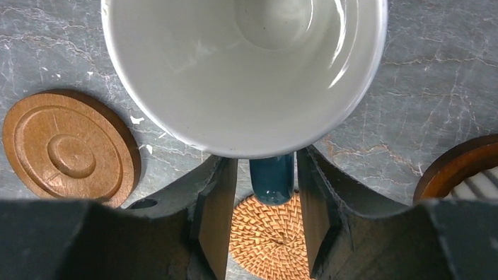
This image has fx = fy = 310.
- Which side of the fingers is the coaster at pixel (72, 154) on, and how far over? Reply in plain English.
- 157 millimetres left to line up with the coaster at pixel (72, 154).
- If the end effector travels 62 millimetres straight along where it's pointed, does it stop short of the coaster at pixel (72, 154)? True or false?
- False
